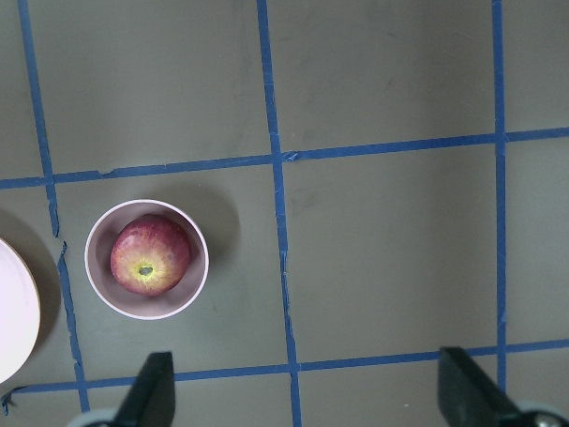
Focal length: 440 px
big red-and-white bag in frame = 0
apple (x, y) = <150, 263>
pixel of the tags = no tags visible
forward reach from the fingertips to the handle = handle not found
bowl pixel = <96, 278>
